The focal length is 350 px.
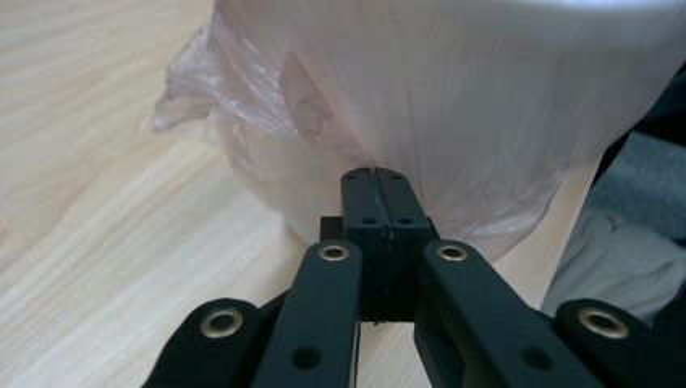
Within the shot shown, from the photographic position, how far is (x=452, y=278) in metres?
0.068

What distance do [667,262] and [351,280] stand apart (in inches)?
13.31

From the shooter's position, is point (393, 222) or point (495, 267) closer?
point (393, 222)

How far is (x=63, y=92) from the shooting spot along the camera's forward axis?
27.2cm

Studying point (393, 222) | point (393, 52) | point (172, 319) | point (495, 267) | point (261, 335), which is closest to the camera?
point (261, 335)

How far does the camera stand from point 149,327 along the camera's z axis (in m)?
0.168

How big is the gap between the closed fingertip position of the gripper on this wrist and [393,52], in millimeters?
55

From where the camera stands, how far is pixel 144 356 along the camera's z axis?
0.159m

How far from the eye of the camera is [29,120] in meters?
0.250

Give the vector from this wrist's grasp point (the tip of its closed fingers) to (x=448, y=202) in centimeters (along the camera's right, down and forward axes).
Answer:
(4.0, 0.2, 5.4)

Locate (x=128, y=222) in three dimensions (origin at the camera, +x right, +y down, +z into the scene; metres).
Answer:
(-0.125, 0.016, 0.203)

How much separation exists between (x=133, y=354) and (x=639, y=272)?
352 mm

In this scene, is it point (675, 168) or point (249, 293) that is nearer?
point (249, 293)

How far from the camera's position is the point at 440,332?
2.90 inches

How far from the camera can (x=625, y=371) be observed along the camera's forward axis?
49 mm

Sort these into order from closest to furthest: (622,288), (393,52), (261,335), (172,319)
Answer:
(261,335), (393,52), (172,319), (622,288)

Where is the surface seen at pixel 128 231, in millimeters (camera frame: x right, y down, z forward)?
(-122, 21, 199)

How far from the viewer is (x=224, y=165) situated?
0.235 m

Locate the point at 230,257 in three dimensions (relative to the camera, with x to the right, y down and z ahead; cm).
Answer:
(-6.2, 3.5, 19.3)

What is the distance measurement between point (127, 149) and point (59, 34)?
0.185 meters

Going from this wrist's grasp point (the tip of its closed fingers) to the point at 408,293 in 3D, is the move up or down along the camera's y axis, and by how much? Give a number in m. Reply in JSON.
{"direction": "down", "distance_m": 0.023}

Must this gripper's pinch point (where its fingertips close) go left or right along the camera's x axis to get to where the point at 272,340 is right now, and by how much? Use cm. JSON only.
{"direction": "left", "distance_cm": 2.1}

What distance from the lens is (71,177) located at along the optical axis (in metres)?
0.221

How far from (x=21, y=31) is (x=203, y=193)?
0.907 ft

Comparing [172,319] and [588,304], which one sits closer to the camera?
[588,304]

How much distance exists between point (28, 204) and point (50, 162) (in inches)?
1.36

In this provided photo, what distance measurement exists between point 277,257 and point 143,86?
197 mm
